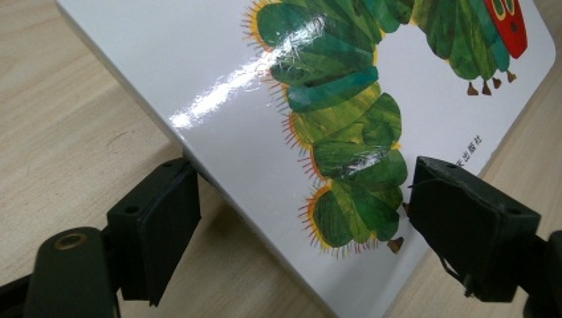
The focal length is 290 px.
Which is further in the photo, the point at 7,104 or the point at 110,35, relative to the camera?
the point at 7,104

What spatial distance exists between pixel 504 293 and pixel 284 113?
0.223ft

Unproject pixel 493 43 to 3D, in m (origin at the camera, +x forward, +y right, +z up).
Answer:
(0.136, 0.102, 0.056)

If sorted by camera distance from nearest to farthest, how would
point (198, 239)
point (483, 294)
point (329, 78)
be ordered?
point (483, 294) → point (329, 78) → point (198, 239)

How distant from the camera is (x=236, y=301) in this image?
10.4 centimetres

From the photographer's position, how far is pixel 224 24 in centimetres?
7.8

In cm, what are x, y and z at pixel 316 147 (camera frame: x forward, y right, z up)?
(8.4, 1.0, 0.3)

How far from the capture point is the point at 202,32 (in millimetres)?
76

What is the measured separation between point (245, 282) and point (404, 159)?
7.2 cm

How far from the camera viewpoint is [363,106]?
0.303ft

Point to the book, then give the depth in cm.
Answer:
[265,100], 7.9 cm

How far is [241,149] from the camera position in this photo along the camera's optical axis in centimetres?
7.6

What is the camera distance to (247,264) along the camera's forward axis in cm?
11.0

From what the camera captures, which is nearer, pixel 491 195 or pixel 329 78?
pixel 491 195

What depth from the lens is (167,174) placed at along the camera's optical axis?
78 mm

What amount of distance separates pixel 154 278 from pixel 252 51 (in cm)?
6.3

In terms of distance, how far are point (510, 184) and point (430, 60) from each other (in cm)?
9.5

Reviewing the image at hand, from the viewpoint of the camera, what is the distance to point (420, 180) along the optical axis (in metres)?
0.087
